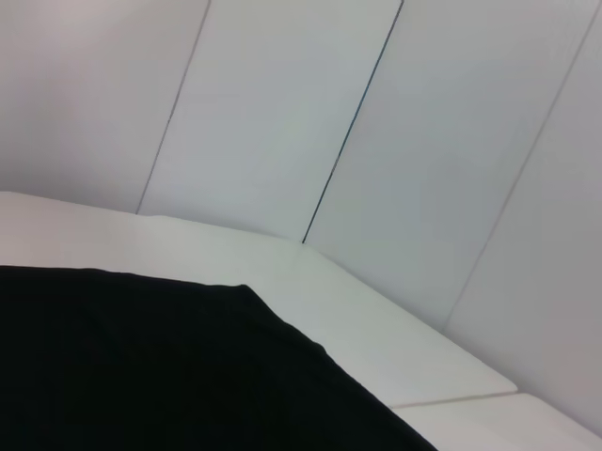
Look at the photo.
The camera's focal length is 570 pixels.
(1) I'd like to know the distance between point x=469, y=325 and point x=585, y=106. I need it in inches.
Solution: 16.1
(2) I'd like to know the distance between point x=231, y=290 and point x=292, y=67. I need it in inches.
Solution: 19.9
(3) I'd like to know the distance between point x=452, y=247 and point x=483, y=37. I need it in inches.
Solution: 15.2
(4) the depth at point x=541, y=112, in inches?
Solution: 38.1
